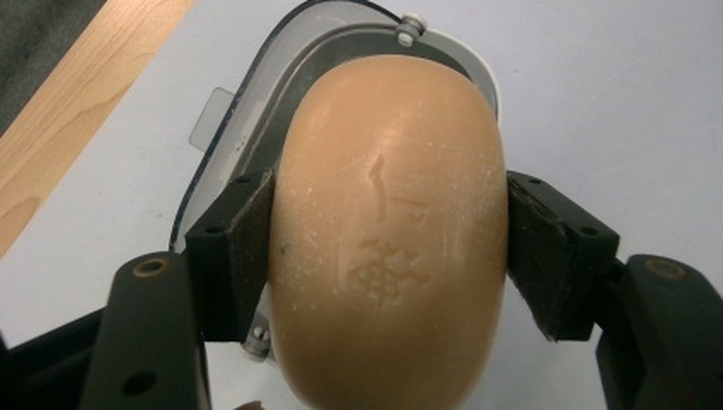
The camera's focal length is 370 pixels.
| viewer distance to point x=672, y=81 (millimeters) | 169 |
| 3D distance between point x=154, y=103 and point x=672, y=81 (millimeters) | 250 |
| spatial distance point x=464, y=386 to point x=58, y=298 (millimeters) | 199 |
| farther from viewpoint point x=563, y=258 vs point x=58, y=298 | point x=58, y=298 |
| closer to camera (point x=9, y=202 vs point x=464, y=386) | point x=464, y=386 |
